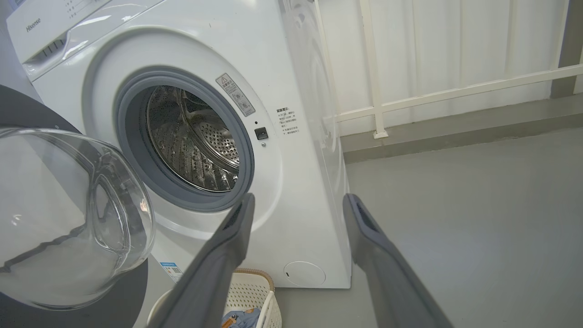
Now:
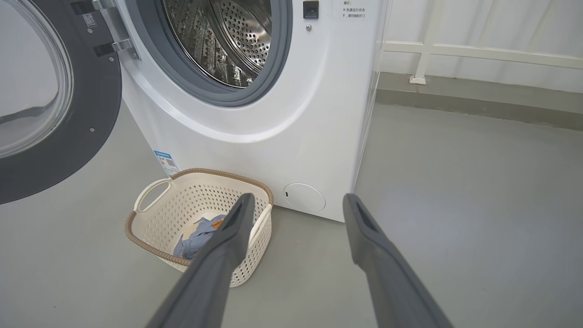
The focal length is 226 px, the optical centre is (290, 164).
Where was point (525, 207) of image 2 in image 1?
[511, 225]
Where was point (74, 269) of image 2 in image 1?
out of view
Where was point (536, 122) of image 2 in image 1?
[496, 140]
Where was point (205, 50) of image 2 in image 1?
[194, 164]
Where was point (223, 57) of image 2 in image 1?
[209, 165]
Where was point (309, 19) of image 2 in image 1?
[262, 139]
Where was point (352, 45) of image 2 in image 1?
[297, 150]
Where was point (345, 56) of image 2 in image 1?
[295, 158]
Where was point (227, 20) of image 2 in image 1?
[207, 137]
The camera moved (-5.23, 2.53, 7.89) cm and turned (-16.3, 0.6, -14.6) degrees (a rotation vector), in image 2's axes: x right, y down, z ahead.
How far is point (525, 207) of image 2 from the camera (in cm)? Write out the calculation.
Same point in image 1: (511, 225)
Lens distortion: too large to triangulate
Depth ≈ 54.2 cm
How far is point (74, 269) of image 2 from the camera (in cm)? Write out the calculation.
Same point in image 1: out of view, so can't triangulate
Depth ≈ 49.7 cm
